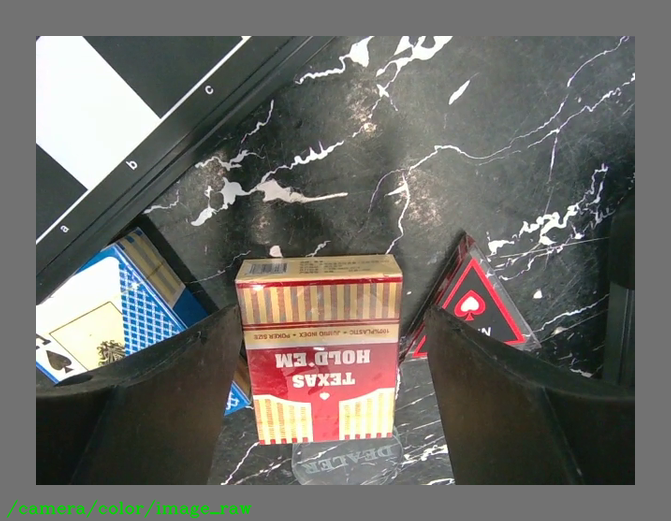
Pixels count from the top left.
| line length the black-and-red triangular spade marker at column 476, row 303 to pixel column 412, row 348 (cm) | 3.7 |
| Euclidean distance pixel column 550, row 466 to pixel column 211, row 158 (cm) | 13.8 |
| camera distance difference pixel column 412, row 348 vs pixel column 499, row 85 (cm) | 4.2 |
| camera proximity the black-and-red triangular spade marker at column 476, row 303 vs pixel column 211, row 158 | pixel column 211, row 158 |
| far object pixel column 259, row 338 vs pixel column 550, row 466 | pixel column 259, row 338 |
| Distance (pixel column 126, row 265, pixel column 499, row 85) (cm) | 15.4 |
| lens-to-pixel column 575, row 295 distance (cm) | 17.7 |
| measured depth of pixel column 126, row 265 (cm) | 13.5 |
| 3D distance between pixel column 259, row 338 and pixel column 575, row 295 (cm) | 15.1 |
